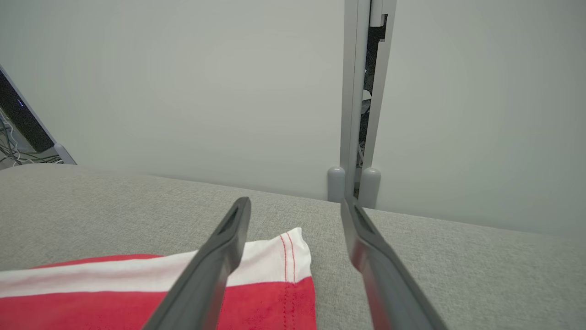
Q: Tell me how far into the scene the spot at (187, 110) sits, measured from the camera.
[A] 24.4 cm [B] 34.6 cm [C] 69.7 cm [D] 49.1 cm
A: [D] 49.1 cm
Q: Out of the spot at (191, 54) and the spot at (516, 154), which is closer in?
[A] the spot at (516, 154) [B] the spot at (191, 54)
A: [A] the spot at (516, 154)
Q: what depth is the spot at (473, 183) at
[A] 39.6 cm [B] 18.6 cm
A: [A] 39.6 cm
Q: Depth to the spot at (214, 75), please.
[A] 43.1 cm [B] 76.6 cm [C] 24.2 cm [D] 13.6 cm
A: [A] 43.1 cm
